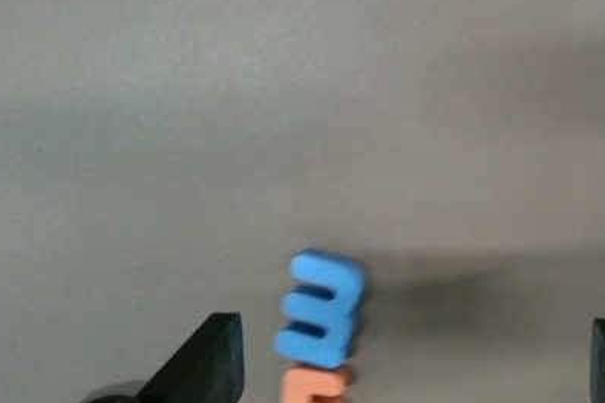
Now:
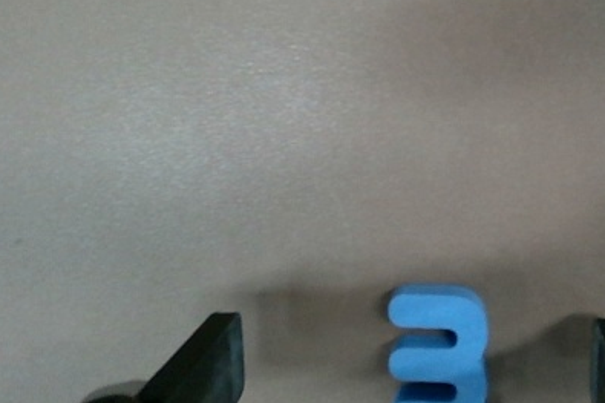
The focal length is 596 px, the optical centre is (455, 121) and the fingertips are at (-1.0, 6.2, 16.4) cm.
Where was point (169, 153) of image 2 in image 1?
[165, 112]
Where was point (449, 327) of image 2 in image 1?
[331, 287]
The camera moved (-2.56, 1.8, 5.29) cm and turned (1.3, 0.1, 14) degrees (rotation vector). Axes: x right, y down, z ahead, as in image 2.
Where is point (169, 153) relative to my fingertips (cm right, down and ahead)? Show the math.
Same point in image 1: (165, 112)
Lens distortion: small
With the camera's turn undone = (165, 112) rotated by (-1.3, -0.1, -14) degrees = (171, 196)
Disparity in y = 196 - 153 = 43 px
Pixels from centre = 196 - 121 = 75 px
Depth = (focal length · move down - pixels from centre · move ahead) / disparity = (596 · 1.8 - 75 · 5.29) / 43 = (1072.8 - 396.75) / 43 = 676.05 / 43 = 15.7 cm
Right of the camera = (x - centre x) · depth / focal length = (169 - 455) · 15.7 / 596 = -7.5 cm
Down from the camera = (y - centre y) · depth / focal length = (153 - 121) · 15.7 / 596 = 0.8 cm
Offset = (right, down, depth) - fingertips = (-7.5, 0.8, 15.7) - (-1.0, 6.2, 16.4) = (-6.5, -5.4, -0.7) cm
Between the fingers? no
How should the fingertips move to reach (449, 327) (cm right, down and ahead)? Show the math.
Same point in image 1: (331, 287)
Lens distortion: small
With the camera's turn undone = (331, 287) rotated by (-1.3, -0.1, -14) degrees = (375, 327)
Disparity in x = 375 - 449 = -74 px
Pixels from centre = 375 - 455 = -80 px
Depth = (focal length · move right - pixels from centre · move ahead) / disparity = (596 · (-2.56) - (-80) · 5.29) / (-74) = (-1525.76 - (-423.2)) / (-74) = -1102.56 / (-74) = 14.9 cm
Right of the camera = (x - centre x) · depth / focal length = (449 - 455) · 14.9 / 596 = -0.2 cm
Down from the camera = (y - centre y) · depth / focal length = (327 - 121) · 14.9 / 596 = 5.2 cm
Offset = (right, down, depth) - fingertips = (-0.2, 5.2, 14.9) - (-1.0, 6.2, 16.4) = (0.8, -1.0, -1.5) cm
Between the fingers? maybe
